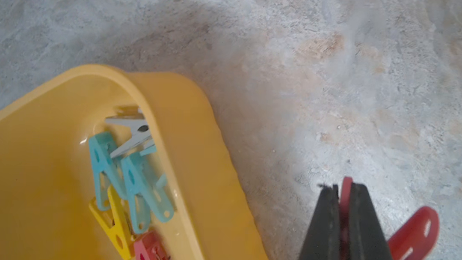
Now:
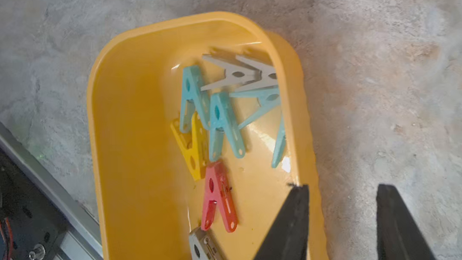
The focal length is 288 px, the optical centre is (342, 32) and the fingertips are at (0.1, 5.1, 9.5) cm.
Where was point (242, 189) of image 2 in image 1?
[181, 255]
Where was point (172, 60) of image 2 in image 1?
[78, 133]
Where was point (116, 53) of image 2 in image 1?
out of view
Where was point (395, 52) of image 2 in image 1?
[300, 54]
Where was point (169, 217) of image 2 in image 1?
out of view
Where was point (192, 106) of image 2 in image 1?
[106, 178]
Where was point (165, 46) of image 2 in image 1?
[63, 120]
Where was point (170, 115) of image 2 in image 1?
[88, 195]
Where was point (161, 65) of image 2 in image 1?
[67, 142]
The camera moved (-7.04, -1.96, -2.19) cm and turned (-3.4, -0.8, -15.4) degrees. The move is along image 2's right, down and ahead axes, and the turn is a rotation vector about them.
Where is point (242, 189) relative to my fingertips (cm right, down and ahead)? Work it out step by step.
In image 1: (181, 255)
Lens distortion: small
Corrected for the turn = (181, 255) rotated by (3.4, 0.8, 15.4) degrees = (144, 180)
Shift in x = 144 - 242 = -98 px
Pixels from centre = 144 - 342 = -198 px
Depth = (focal length * move right - pixels from centre * move ahead) / shift = (288 * (-7.04) - (-198) * (-2.19)) / (-98) = (-2027.52 - 433.62) / (-98) = -2461.14 / (-98) = 25.1 cm
Right of the camera ≈ -8.7 cm
Down from the camera ≈ 12.8 cm
From the fingertips = (right, down, depth) - fingertips = (-8.7, 12.8, 25.1) - (0.1, 5.1, 9.5) = (-8.8, 7.7, 15.6) cm
Between the fingers? no
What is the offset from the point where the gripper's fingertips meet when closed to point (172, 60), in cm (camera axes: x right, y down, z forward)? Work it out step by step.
In image 1: (78, 133)
Lens distortion: small
Corrected for the turn = (78, 133) rotated by (3.4, 0.8, 15.4) degrees = (74, 42)
Shift in x = 74 - 172 = -98 px
Pixels from centre = 74 - 342 = -268 px
Depth = (focal length * move right - pixels from centre * move ahead) / shift = (288 * (-7.04) - (-268) * (-2.19)) / (-98) = (-2027.52 - 586.92) / (-98) = -2614.44 / (-98) = 26.7 cm
Right of the camera ≈ -15.8 cm
Down from the camera ≈ 2.4 cm
From the fingertips = (right, down, depth) - fingertips = (-15.8, 2.4, 26.7) - (0.1, 5.1, 9.5) = (-15.9, -2.7, 17.2) cm
Between the fingers? no
